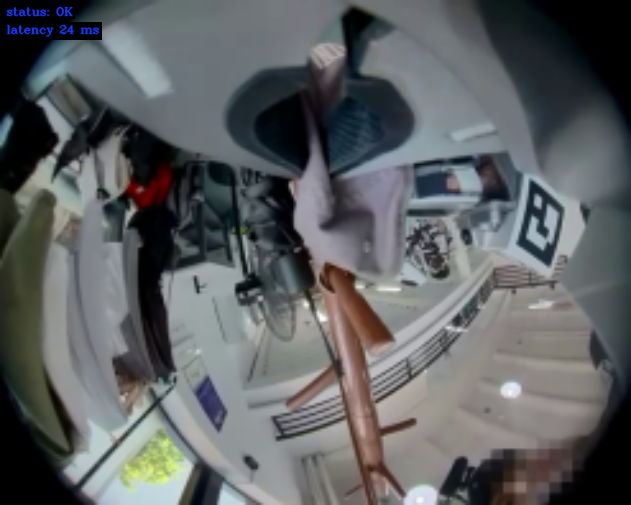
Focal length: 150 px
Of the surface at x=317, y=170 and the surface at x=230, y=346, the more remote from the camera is the surface at x=230, y=346.
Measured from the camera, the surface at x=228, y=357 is 1.39 m away.
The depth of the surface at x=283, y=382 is 1.47 m.
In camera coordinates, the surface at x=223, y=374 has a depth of 1.13 m.
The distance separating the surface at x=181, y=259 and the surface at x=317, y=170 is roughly 1.31 m.
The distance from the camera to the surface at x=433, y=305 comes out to 2.29 m.
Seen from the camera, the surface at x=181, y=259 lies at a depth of 0.91 m.
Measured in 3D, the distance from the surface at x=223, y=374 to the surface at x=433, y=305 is 3.41 m.
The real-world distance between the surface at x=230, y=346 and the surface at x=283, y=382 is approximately 0.80 m.
